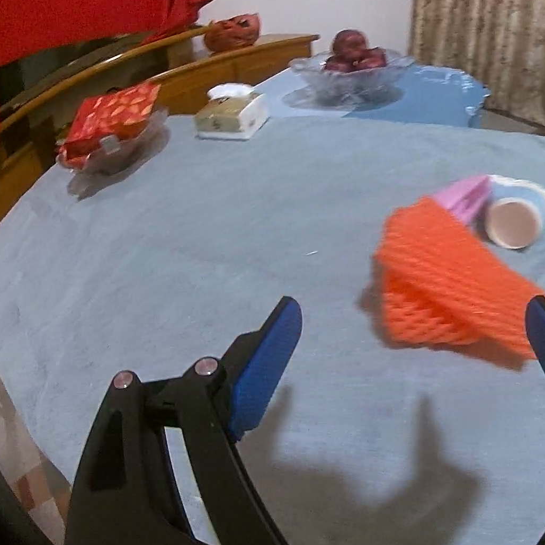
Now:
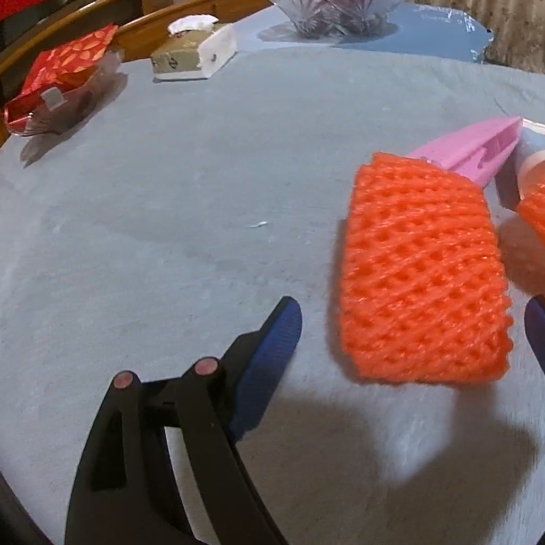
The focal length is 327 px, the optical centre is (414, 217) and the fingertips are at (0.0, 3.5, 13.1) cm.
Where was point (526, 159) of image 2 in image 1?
[491, 206]
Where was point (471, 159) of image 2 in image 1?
[457, 207]
